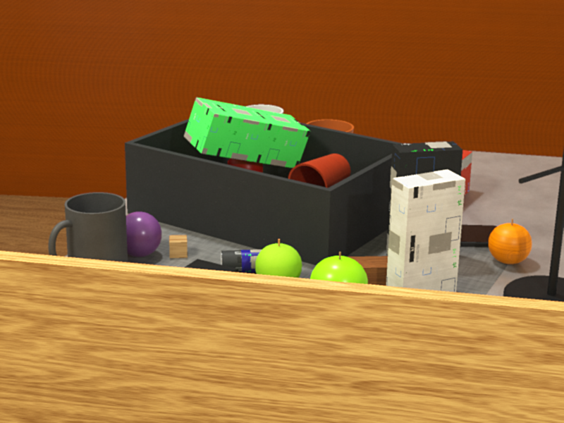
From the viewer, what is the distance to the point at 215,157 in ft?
6.456

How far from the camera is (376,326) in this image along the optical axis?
1086 millimetres

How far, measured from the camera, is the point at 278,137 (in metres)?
1.781

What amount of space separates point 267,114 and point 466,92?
8.016 feet

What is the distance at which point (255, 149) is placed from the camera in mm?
1771

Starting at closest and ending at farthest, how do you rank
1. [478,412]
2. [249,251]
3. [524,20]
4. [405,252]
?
1. [478,412]
2. [405,252]
3. [249,251]
4. [524,20]

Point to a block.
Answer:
(178, 246)

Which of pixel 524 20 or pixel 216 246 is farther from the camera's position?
pixel 524 20

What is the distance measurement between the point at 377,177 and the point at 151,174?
356 mm

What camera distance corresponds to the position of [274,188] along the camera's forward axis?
1624 mm

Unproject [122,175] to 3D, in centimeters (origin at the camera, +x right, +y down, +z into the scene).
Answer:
(-62.7, -14.3, 436.2)

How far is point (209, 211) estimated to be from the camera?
170.7cm

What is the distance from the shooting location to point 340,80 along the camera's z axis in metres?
4.154

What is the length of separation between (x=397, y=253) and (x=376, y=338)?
0.408 meters

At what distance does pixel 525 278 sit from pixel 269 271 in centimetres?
36.3

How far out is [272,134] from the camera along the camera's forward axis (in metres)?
1.773

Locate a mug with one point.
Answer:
(94,228)

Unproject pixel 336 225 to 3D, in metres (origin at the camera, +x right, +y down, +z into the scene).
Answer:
(0.079, 0.021, 1.609)

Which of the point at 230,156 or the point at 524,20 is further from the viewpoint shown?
the point at 524,20
